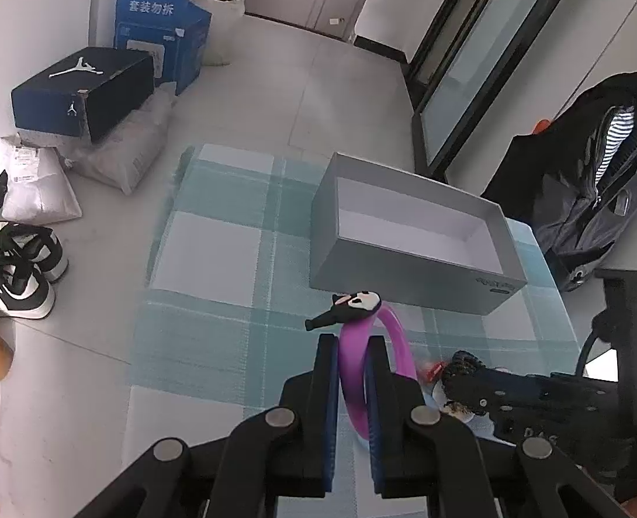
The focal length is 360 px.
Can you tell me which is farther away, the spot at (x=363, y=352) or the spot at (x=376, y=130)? The spot at (x=376, y=130)
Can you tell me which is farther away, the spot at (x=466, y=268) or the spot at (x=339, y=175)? The spot at (x=339, y=175)
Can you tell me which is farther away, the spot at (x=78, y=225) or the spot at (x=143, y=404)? The spot at (x=78, y=225)
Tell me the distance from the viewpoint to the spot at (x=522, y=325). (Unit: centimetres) 32.8 cm
